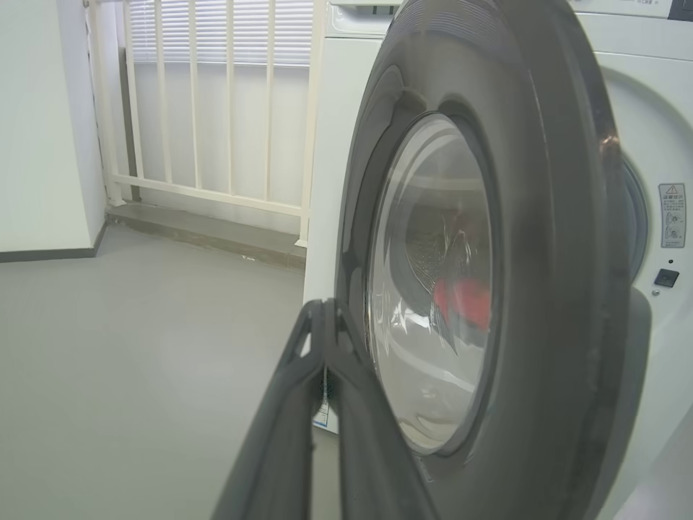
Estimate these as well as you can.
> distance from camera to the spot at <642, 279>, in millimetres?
The spot at <642, 279> sits about 494 millimetres away.
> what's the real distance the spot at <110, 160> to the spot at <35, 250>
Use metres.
Straight line: 0.692 metres.
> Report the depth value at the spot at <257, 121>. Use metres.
It's about 1.571 metres away.
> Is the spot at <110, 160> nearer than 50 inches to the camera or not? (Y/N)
N
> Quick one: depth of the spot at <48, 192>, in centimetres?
Looks like 138.5 centimetres.
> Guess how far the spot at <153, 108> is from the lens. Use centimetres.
Roughly 173.0 centimetres.
